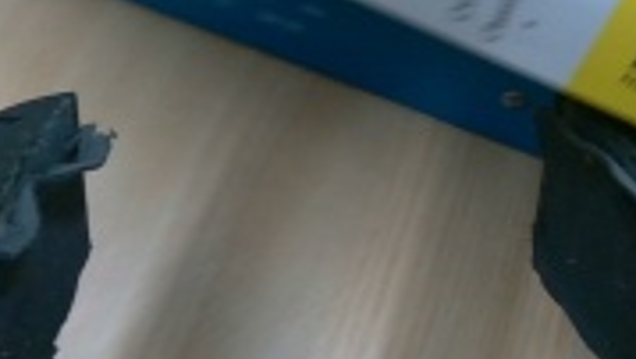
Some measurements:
Judging by depth only, is the surface at [58, 115] nearer to the viewer than the surface at [474, 90]?
Yes.

Depth reading at the surface at [300, 143] in m? Digits only.
0.133

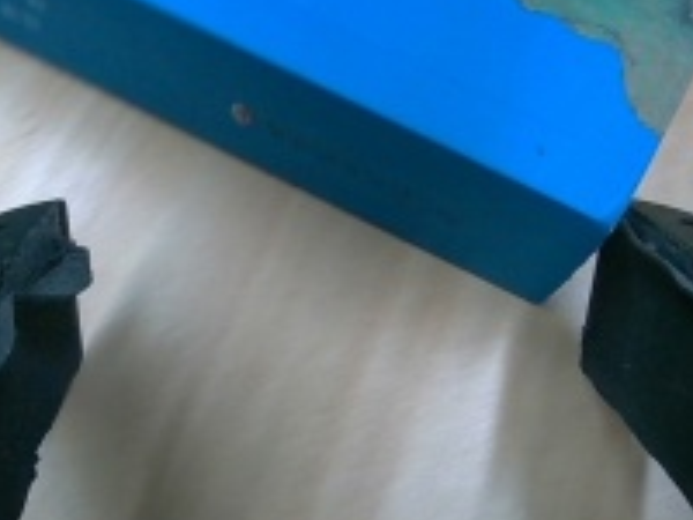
Depth reading at the surface at [597, 22] in m? Digits only.
0.095

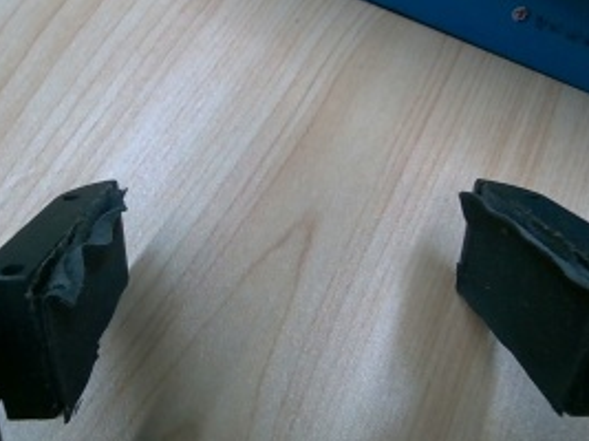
Depth reading at the surface at [563, 14] in m? Digits only.
0.117

